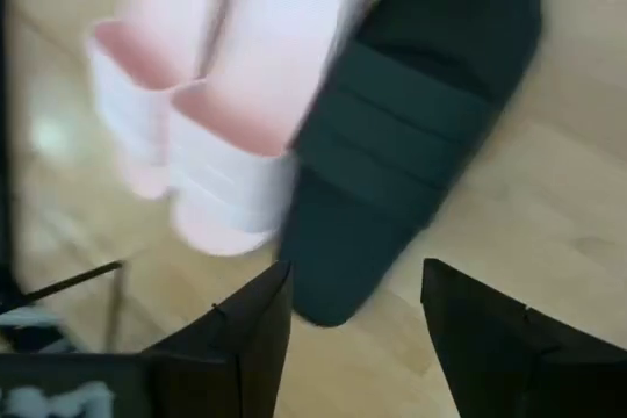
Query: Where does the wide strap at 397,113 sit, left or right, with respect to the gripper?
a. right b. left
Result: a.
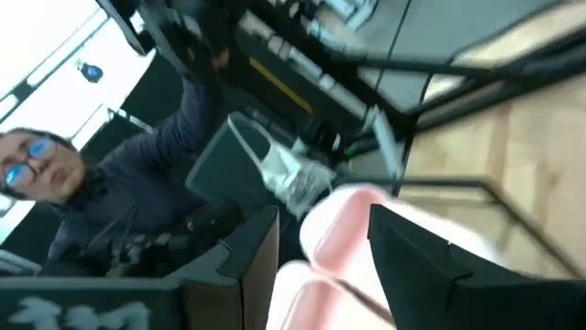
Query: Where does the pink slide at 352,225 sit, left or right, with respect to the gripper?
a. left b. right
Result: b.
